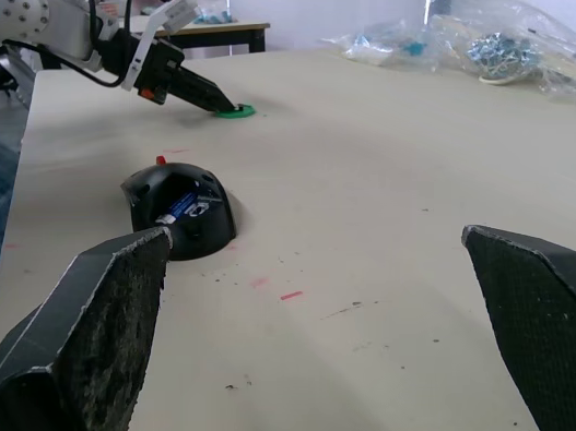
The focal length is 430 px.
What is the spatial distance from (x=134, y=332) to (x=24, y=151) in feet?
1.235

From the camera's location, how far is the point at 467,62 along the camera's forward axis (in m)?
0.668

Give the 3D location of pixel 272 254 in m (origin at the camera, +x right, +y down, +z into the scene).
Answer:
(-0.009, 0.022, 0.248)

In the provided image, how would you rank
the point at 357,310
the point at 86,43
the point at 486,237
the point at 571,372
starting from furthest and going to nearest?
the point at 86,43 > the point at 357,310 > the point at 486,237 > the point at 571,372

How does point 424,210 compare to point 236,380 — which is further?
point 424,210

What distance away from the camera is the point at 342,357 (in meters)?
0.178

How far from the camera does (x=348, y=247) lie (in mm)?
254

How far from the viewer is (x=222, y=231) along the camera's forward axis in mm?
249

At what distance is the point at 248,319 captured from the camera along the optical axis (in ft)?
0.656

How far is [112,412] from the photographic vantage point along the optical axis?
6.8 cm

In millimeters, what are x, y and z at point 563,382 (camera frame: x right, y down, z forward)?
(44, 27, 69)

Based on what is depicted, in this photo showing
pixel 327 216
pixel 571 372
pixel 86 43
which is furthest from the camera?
pixel 86 43

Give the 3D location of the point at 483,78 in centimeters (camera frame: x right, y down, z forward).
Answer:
(29.0, -20.5, 63.8)

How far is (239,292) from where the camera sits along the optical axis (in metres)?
0.217

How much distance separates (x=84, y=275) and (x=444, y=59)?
75.4cm

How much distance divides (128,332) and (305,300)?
14.2 cm

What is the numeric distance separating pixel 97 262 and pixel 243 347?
0.405ft

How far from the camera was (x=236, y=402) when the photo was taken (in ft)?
0.522

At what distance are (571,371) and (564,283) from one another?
0.045 ft

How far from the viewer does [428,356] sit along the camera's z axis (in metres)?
0.177

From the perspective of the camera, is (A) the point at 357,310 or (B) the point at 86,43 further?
(B) the point at 86,43

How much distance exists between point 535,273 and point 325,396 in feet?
0.352

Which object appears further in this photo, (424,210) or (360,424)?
(424,210)
